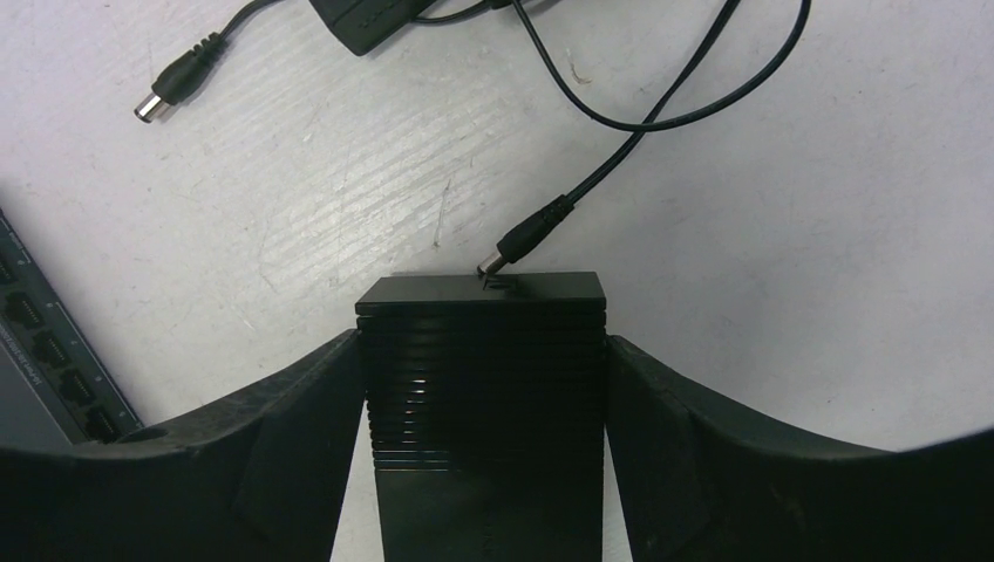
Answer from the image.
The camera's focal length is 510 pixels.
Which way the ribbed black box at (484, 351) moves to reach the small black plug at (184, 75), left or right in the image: left.
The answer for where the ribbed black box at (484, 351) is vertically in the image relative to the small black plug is down.
